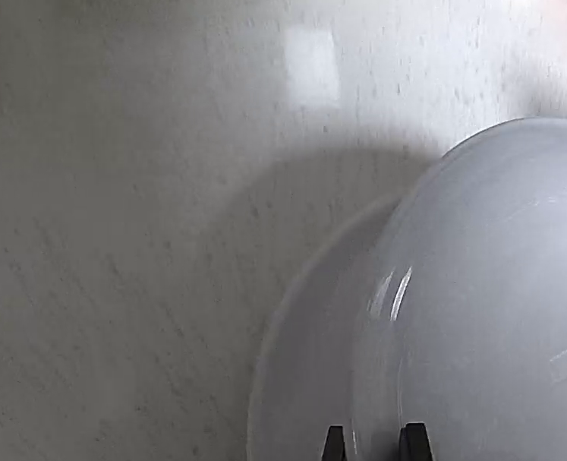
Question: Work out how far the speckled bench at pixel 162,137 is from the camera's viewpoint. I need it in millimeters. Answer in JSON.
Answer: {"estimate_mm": 181}

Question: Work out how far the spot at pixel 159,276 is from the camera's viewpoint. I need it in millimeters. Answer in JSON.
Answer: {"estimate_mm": 161}

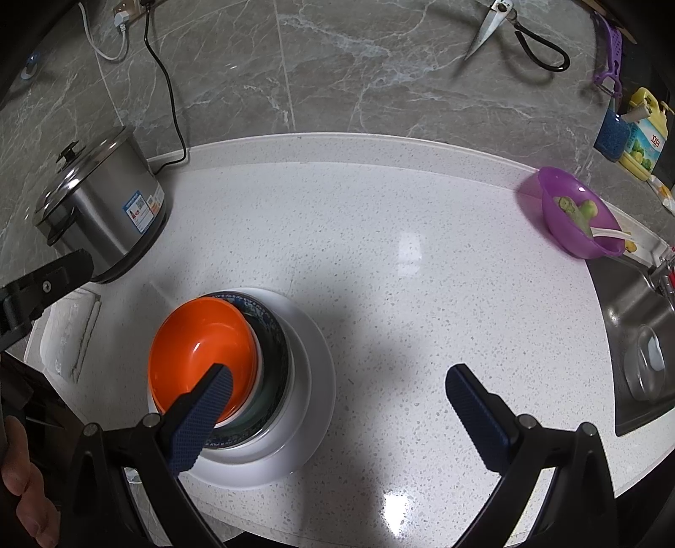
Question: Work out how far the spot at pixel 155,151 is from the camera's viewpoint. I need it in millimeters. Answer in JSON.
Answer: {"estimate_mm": 430}

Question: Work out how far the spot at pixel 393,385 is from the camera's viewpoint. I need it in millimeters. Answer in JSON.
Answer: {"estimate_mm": 228}

